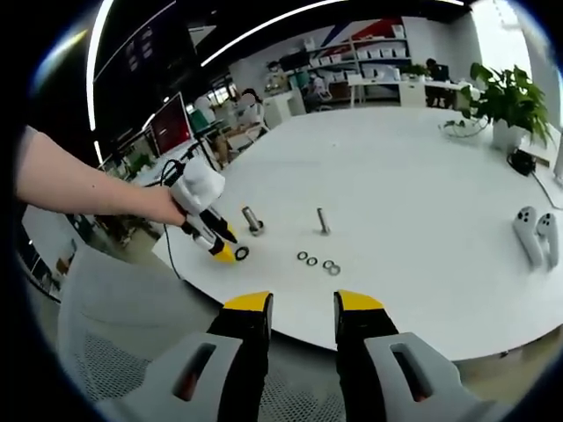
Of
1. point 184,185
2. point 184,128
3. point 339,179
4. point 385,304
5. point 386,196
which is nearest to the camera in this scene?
point 385,304

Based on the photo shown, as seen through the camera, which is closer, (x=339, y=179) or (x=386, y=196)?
(x=386, y=196)

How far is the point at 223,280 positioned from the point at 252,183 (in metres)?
0.354

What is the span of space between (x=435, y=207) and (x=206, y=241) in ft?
1.464

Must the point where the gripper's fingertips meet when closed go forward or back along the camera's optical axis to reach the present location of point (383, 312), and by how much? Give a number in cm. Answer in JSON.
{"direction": "back", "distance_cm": 5.0}

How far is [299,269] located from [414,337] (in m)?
0.264

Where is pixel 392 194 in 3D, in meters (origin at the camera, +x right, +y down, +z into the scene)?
(0.212, -0.036, 0.370)

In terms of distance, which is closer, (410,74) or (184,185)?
(184,185)

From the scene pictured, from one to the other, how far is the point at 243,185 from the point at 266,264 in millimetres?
351

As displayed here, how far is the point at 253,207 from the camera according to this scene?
492 mm

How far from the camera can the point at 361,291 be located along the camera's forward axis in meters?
0.245

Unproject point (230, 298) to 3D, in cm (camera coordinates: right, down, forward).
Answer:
(-11.8, 15.9, 29.8)

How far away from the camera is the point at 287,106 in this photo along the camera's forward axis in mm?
3610

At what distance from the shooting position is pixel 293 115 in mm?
3928

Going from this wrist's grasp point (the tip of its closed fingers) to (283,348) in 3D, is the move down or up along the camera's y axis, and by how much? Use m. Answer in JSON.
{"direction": "down", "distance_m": 0.139}

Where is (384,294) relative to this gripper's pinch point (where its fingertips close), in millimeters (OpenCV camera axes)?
(117, 66, 100)

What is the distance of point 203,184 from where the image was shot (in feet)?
0.814

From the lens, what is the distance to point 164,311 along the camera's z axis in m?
0.303

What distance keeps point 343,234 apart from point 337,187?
0.150 metres

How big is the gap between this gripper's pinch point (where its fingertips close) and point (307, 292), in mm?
161

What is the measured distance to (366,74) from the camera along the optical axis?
3.816 m

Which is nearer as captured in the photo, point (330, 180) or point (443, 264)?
point (443, 264)

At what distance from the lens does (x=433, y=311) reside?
17.7 centimetres

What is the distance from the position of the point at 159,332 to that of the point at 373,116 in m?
1.160

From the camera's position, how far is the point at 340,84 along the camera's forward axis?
4232 millimetres

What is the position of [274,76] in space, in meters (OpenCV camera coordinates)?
(-0.593, -3.634, 4.029)

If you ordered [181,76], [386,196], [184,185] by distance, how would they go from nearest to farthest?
[184,185], [386,196], [181,76]
